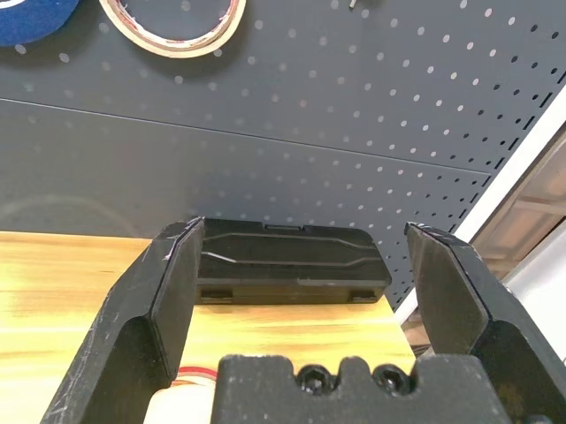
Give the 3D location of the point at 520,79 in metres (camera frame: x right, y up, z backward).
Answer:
(0.225, 0.124, -0.317)

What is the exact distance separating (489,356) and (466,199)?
14.38 inches

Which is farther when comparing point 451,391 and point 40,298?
point 40,298

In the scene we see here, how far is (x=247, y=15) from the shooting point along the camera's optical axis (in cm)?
24.0

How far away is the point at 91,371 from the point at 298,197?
0.966 feet

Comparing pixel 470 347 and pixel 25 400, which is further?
pixel 25 400

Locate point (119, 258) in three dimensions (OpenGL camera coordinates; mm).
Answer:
(-138, -40, -309)

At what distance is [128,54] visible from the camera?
0.791 ft

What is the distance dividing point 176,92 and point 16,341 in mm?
204

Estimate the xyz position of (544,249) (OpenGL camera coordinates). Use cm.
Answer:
(39.8, -5.3, -51.4)

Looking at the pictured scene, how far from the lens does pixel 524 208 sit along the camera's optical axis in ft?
3.034

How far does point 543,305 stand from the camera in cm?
47.7

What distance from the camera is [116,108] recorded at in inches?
10.33

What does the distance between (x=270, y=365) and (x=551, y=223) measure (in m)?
1.220

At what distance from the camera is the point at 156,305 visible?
0.080m

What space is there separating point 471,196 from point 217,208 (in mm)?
290

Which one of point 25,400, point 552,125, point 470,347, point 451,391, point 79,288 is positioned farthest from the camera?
point 552,125

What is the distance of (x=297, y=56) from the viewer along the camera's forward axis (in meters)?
0.265

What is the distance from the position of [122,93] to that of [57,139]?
0.065 m

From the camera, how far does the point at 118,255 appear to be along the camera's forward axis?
0.312m

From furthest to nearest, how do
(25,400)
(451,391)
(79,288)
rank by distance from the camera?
(79,288) > (25,400) > (451,391)

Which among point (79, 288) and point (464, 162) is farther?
point (464, 162)

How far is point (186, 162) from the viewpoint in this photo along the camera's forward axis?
11.87 inches
